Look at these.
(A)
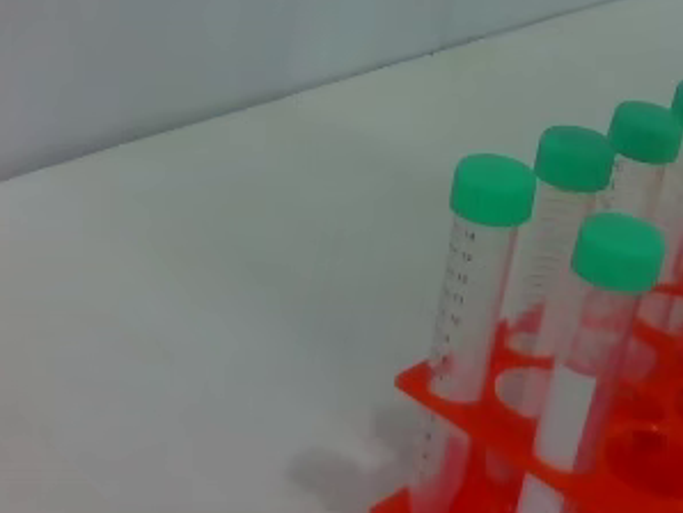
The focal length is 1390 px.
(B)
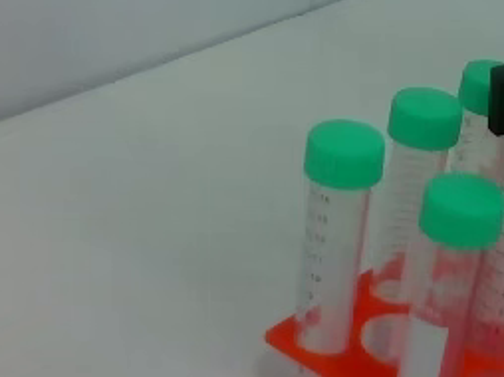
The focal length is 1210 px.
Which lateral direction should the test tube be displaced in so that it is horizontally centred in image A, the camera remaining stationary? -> Left
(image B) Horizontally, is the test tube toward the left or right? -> Right
